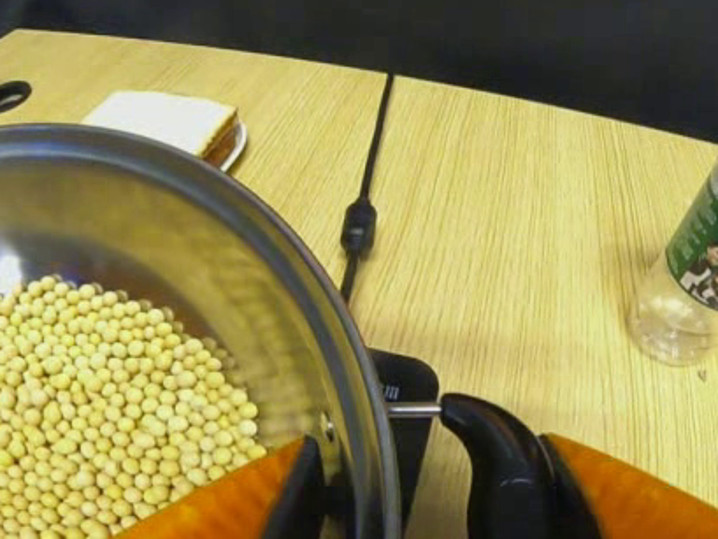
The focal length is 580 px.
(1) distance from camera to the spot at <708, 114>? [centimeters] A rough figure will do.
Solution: The camera is 48 centimeters from the spot at <708, 114>.
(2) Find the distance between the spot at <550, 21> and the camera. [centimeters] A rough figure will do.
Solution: 46 centimeters.
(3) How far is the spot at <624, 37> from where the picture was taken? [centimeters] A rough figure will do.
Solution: Roughly 45 centimeters.
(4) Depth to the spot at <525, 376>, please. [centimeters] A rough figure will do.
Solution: About 25 centimeters.
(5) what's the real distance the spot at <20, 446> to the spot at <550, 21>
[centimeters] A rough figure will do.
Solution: Around 54 centimeters, point to point.
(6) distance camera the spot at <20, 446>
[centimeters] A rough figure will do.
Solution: Somewhere near 17 centimeters.
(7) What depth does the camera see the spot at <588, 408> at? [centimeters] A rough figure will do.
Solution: The depth is 24 centimeters.
